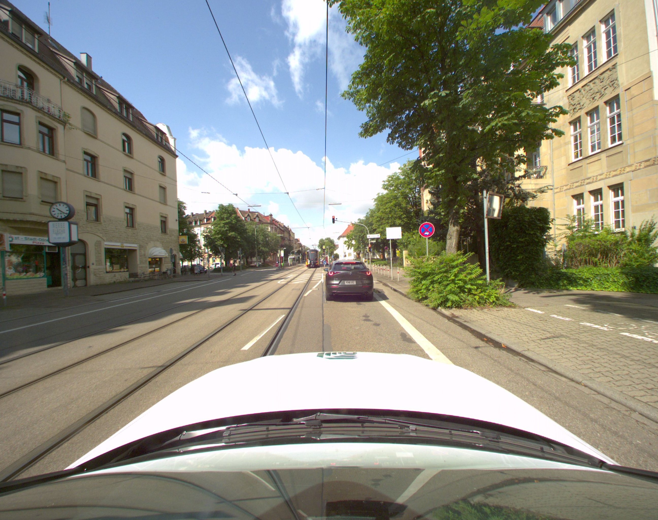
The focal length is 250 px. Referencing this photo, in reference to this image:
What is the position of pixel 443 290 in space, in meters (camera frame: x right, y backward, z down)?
(3.45, -7.71, 1.00)

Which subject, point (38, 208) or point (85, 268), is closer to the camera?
point (38, 208)

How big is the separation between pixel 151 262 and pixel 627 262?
41303 millimetres

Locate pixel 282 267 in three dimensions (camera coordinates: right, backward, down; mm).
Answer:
(-10081, -48460, 1703)

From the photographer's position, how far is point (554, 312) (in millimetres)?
5922

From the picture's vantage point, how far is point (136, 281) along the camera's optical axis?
23.6 metres

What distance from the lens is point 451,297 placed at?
7104mm

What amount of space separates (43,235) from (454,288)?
79.1ft

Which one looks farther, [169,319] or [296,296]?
[296,296]

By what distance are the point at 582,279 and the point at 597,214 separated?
971 centimetres

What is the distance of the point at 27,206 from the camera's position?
568 inches

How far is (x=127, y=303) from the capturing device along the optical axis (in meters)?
11.2

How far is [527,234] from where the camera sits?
30.3 ft

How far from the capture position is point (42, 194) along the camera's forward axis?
50.0ft

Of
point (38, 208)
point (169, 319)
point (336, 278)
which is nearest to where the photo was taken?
point (169, 319)

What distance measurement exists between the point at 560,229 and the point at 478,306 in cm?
1201

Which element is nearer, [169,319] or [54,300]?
[169,319]

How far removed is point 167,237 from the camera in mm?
29024

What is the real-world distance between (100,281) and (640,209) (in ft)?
111

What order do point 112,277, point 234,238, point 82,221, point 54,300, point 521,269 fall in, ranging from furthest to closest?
1. point 234,238
2. point 112,277
3. point 82,221
4. point 54,300
5. point 521,269

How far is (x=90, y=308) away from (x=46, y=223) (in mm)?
9442

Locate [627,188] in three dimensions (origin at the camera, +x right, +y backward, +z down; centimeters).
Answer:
(1324, -1108, -309)

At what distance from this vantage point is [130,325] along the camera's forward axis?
6.47m
